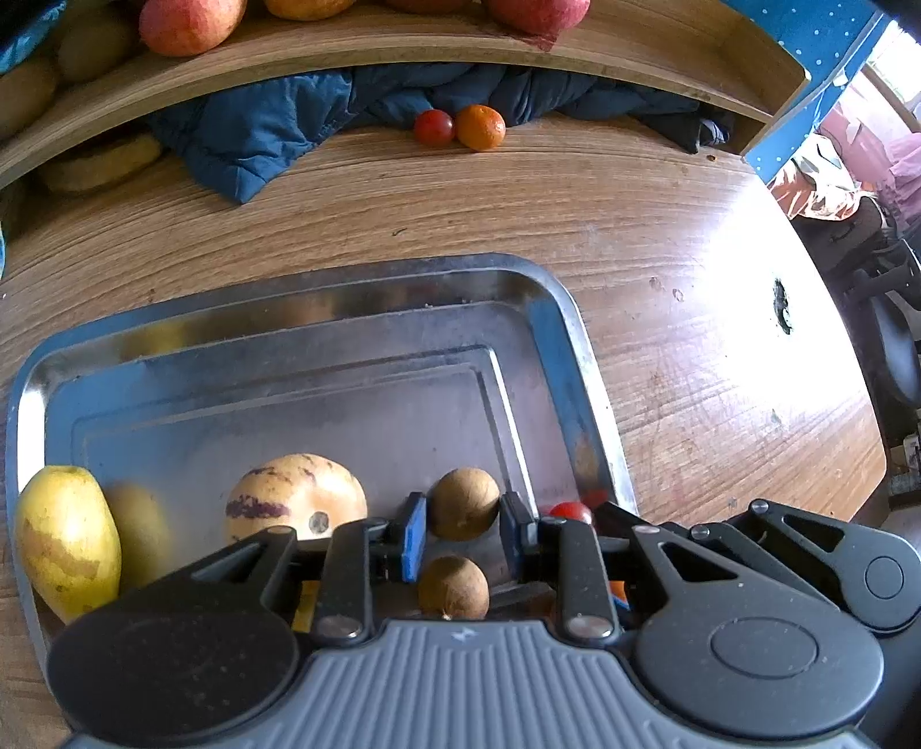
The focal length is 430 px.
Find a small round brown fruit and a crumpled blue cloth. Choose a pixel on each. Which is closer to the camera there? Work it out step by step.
Small round brown fruit: at (463, 503), depth: about 14.2 cm
Crumpled blue cloth: at (259, 137), depth: about 18.4 cm
Compare the depths: 14.2 < 18.4
Closer: small round brown fruit
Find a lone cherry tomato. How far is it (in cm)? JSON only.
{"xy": [433, 127], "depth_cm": 22.0}
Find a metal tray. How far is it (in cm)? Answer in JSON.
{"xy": [323, 287], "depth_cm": 17.7}
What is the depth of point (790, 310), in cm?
27.0
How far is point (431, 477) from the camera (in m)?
0.178
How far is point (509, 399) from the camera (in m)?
0.195
